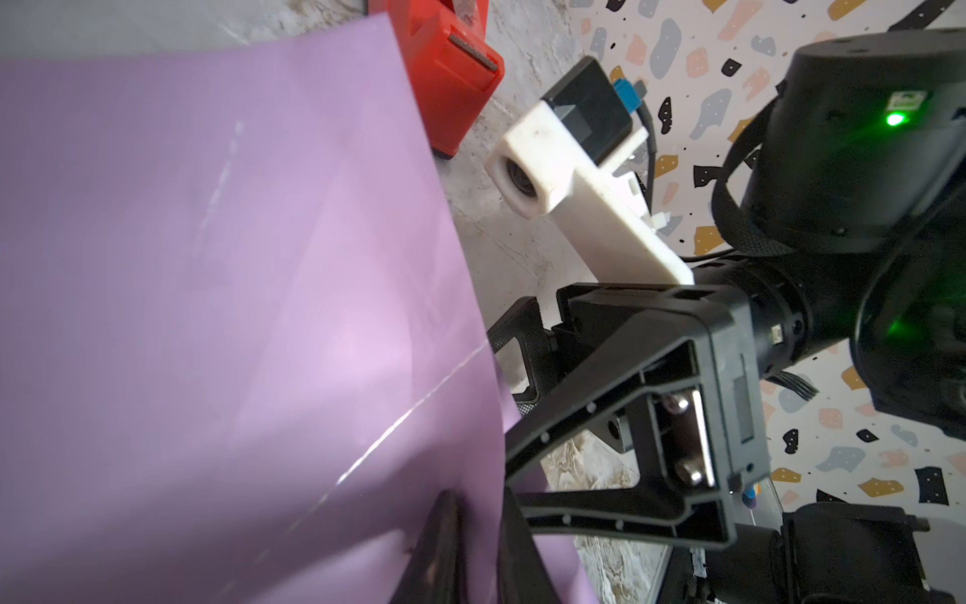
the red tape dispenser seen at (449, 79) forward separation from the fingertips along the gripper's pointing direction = 15.5 centimeters
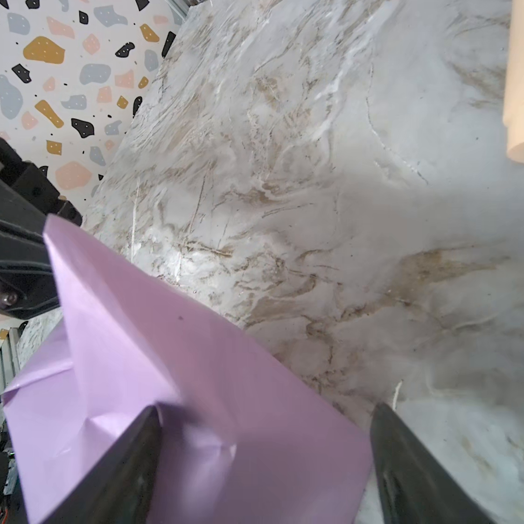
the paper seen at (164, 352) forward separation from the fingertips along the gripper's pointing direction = 0.7 centimeters
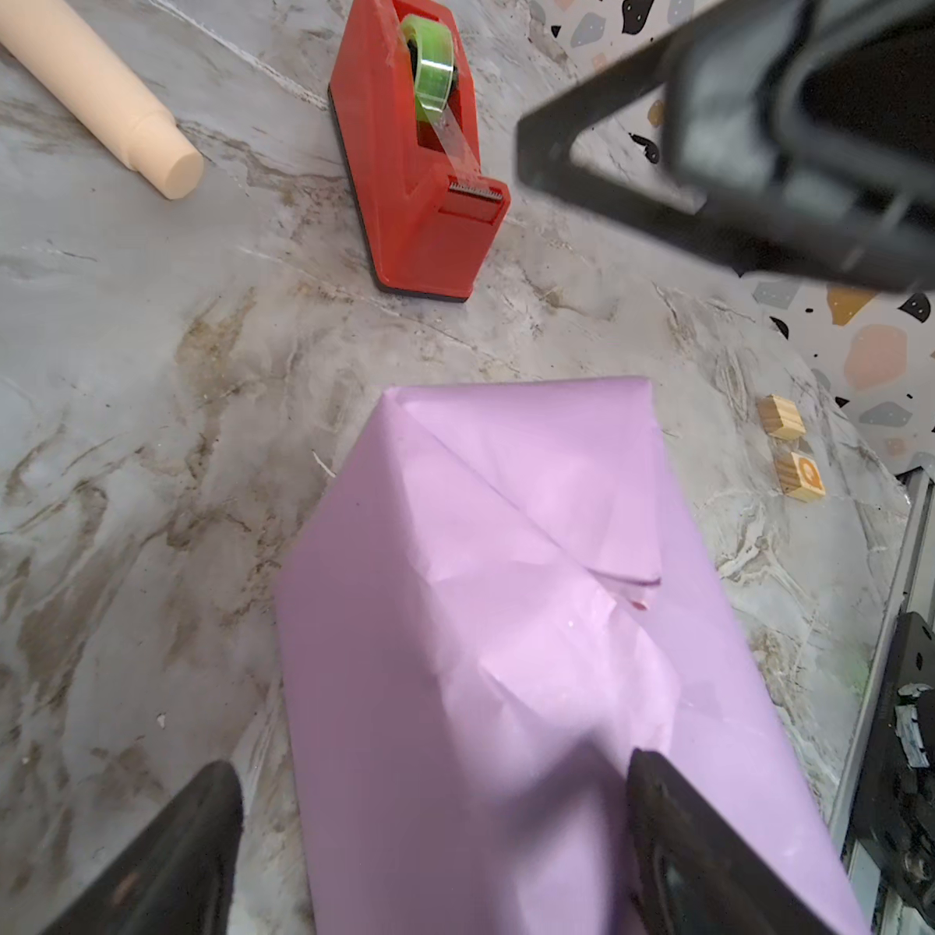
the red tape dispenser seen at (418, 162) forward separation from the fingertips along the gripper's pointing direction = 24.9 centimeters
